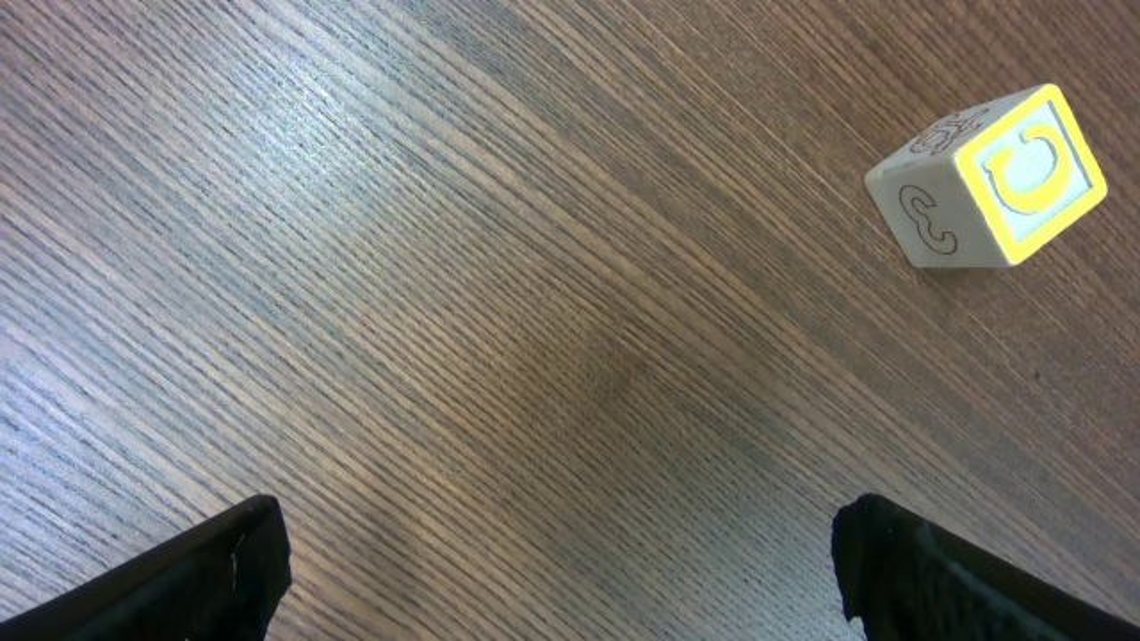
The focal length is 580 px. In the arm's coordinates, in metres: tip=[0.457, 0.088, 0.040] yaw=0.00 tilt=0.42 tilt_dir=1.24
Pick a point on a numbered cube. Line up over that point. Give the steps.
Numbered cube: pixel (991, 180)
Spot straight below the gripper: (538, 441)
Offset right in the image ≈ 0.097 m
Offset up in the image ≈ 0.065 m
Image right, in the arm's axes = (cos(yaw), sin(yaw)) = (cos(0.00), sin(0.00)) = (1.000, 0.000)
Image up, in the arm's axes = (-sin(yaw), cos(yaw)) = (0.000, 1.000)
Move = offset right × image right + offset up × image up = 0.097 × (1.000, 0.000) + 0.065 × (0.000, 1.000) = (0.097, 0.065) m
Target = tip + move = (0.457, 0.088) + (0.097, 0.065) = (0.554, 0.153) m
Distance to move = √(0.097² + 0.065²) = 0.117 m
Already lined up (within 0.02 m)? 0.117 ≥ 0.02, so no
